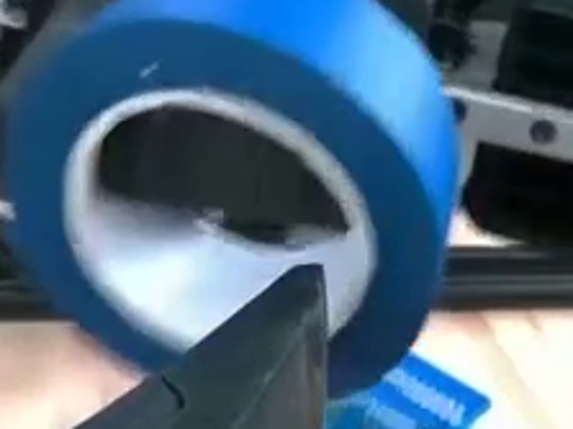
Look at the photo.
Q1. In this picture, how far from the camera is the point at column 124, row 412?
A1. 7.1 cm

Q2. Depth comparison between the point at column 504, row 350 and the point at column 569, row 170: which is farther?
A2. the point at column 504, row 350

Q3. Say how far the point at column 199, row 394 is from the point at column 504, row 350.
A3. 56.3 cm

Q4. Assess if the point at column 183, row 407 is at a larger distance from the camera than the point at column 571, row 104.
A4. no

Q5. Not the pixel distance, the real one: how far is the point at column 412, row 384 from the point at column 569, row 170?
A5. 33.1 cm

